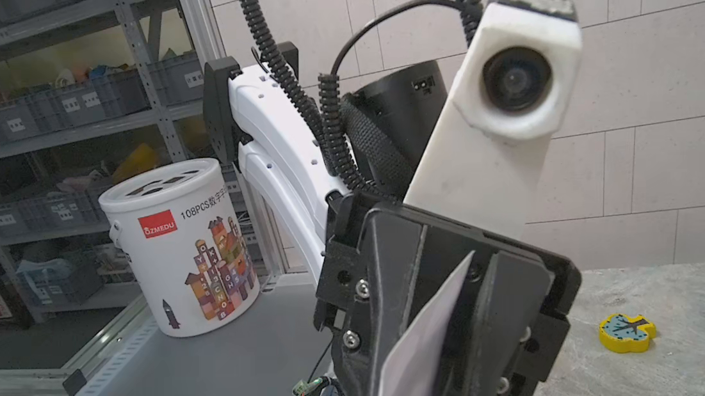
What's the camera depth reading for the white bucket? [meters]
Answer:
0.618
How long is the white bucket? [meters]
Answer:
0.264
